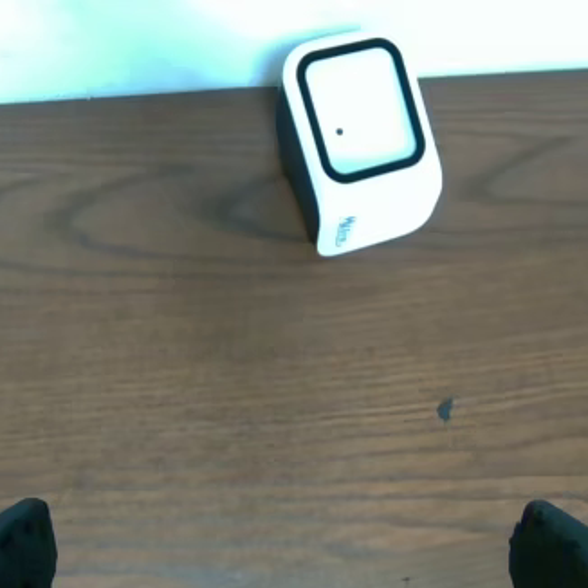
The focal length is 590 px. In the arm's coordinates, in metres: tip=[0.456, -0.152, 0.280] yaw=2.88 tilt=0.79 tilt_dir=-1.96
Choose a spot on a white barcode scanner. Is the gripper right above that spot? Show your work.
White barcode scanner: at (356, 137)
Going straight down, the gripper lands at: (218, 525)
Error right in the image ≈ 0.074 m
Error up in the image ≈ 0.233 m
Image right, in the arm's axes = (cos(yaw), sin(yaw)) = (cos(2.88), sin(2.88)) = (-0.966, 0.259)
Image up, in the arm's axes = (-sin(yaw), cos(yaw)) = (-0.259, -0.966)
Move = error right * image right + error up * image up = 0.074 * (-0.966, 0.259) + 0.233 * (-0.259, -0.966) = (-0.132, -0.206) m
Goal = tip + move = (0.456, -0.152) + (-0.132, -0.206) = (0.324, -0.358) m
Distance to move = sqrt((-0.132)^2 + (-0.206)^2) = 0.245 m
Lined up (within 0.02 m)? 0.245 >= 0.02, so no
